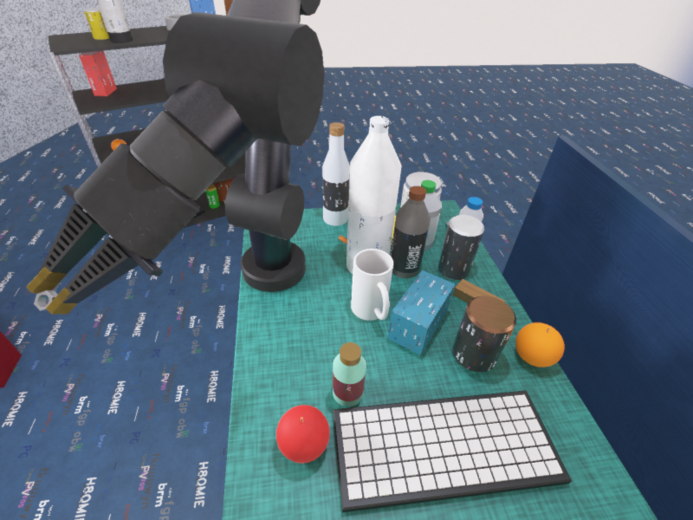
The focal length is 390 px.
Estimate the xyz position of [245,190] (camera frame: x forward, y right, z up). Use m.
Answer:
(0.661, -0.171, 0.118)

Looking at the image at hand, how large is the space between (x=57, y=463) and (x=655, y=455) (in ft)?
5.524

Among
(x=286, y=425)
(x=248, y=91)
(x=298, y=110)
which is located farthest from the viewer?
(x=286, y=425)

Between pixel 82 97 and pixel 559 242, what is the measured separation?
2071mm

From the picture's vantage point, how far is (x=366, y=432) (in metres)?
0.543

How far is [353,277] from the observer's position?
0.676 meters

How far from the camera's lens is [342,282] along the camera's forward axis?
0.786m

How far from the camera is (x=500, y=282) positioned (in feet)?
2.616

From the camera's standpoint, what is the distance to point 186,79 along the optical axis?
1.054 feet

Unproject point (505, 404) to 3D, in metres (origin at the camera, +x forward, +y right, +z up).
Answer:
(0.582, 0.237, -0.215)

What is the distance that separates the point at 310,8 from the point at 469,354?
0.570 metres

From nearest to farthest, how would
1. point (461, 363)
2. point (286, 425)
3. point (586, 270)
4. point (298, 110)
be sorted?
1. point (298, 110)
2. point (286, 425)
3. point (461, 363)
4. point (586, 270)

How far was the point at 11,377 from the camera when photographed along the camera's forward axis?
5.033 feet

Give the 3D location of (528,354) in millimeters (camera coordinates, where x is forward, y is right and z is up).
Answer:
(623, 291, -150)

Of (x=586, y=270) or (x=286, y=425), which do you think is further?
(x=586, y=270)

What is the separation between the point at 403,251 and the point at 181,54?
52.4 centimetres

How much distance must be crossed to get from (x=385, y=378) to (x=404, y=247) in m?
0.250

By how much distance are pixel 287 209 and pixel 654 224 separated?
0.670 meters

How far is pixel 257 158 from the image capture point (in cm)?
62.9

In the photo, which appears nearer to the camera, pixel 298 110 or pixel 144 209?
pixel 144 209

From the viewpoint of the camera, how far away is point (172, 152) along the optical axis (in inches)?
12.53

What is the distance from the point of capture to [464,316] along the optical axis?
0.605 metres
